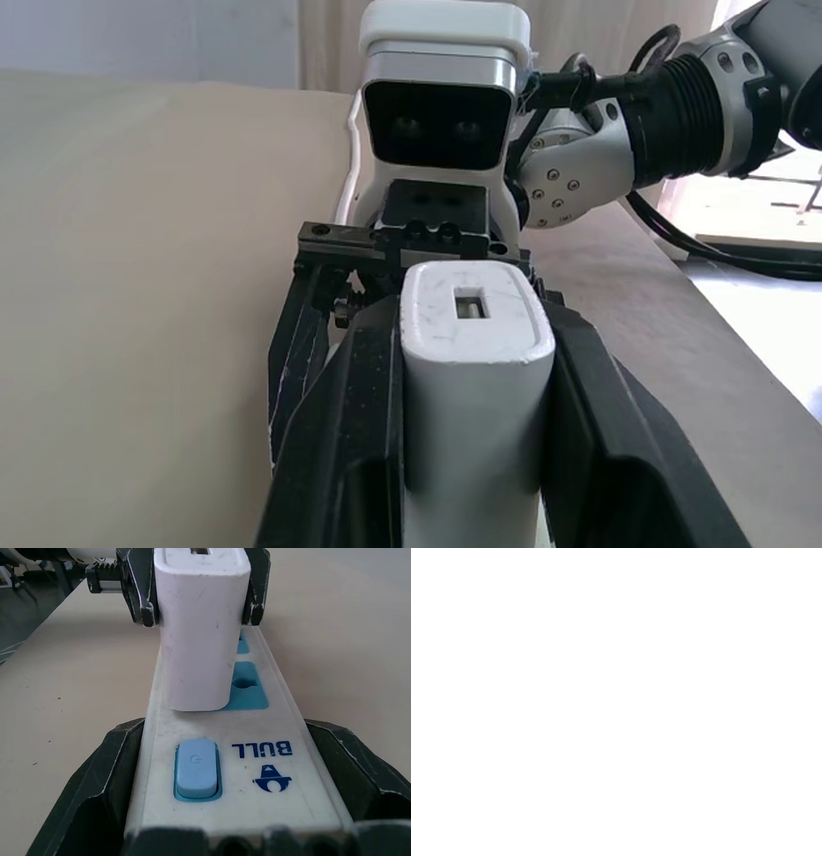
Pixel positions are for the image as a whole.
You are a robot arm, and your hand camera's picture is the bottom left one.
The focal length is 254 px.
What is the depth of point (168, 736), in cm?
8.2
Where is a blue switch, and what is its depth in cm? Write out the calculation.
Location: (197, 768)
Edges: (196, 738), (196, 798)
Apparent size = 798 - 738 = 60 px
Actual size: about 1.7 cm
Depth = focal length * actual size / apparent size = 254 * 1.7 / 60 = 7.2 cm
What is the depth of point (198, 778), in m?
0.068
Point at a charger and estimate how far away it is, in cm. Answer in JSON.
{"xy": [198, 625], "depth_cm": 7.1}
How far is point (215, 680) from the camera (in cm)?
8.1
